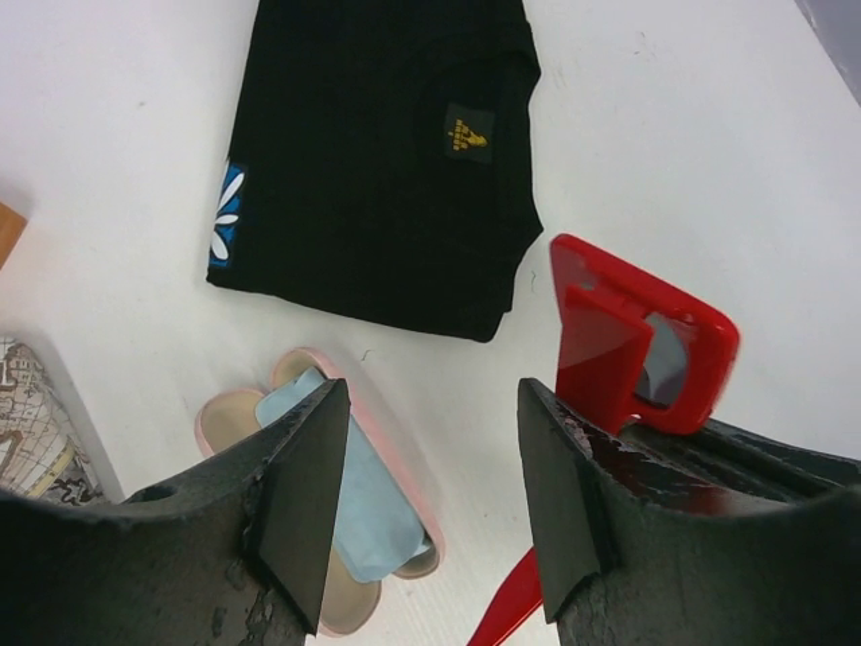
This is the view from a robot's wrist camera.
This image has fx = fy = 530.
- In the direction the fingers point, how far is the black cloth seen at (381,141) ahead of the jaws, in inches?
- 10 inches more.
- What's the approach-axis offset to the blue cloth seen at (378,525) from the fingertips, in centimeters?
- The blue cloth seen at (378,525): 3 centimeters.
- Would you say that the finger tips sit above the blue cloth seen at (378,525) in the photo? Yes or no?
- Yes.
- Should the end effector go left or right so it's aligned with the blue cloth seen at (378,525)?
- Going by the photo, left.
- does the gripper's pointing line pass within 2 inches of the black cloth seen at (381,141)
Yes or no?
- no
